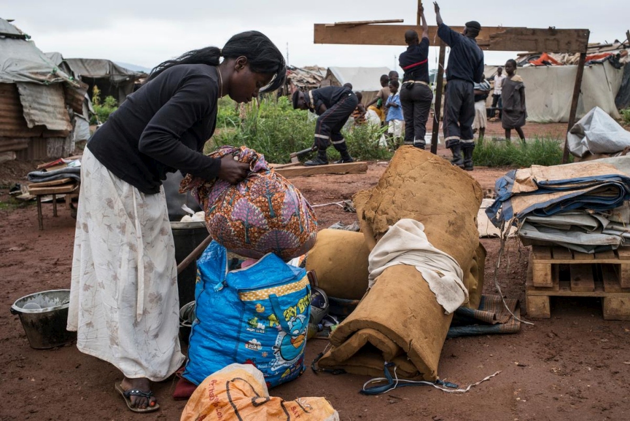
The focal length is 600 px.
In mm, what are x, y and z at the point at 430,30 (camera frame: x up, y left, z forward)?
(2577, -1658, 8602)

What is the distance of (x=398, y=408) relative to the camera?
2.66 meters

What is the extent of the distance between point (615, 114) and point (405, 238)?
18156 mm

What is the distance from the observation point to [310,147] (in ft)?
36.1

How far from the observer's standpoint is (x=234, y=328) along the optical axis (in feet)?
9.09

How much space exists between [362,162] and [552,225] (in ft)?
20.8

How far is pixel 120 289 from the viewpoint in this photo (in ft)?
8.91

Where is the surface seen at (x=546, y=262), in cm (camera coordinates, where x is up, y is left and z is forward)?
(-31, -135, 351)

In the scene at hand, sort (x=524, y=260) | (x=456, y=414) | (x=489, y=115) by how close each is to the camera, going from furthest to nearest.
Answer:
1. (x=489, y=115)
2. (x=524, y=260)
3. (x=456, y=414)

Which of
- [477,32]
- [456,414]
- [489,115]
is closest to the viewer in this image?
[456,414]

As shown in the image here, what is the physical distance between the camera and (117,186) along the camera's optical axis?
2701 millimetres

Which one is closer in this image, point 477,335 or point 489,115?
point 477,335

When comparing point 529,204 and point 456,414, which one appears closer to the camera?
point 456,414

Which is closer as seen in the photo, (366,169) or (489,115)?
(366,169)

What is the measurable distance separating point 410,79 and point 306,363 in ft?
21.9

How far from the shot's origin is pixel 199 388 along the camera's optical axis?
2340 millimetres

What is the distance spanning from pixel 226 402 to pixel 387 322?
2.94 feet

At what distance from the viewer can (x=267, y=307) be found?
274 cm

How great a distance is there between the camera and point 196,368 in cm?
282

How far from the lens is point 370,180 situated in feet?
28.0

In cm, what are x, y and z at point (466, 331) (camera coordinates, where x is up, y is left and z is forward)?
(-69, -86, 342)

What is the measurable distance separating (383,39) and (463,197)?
4707mm

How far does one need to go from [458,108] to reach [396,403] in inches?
248
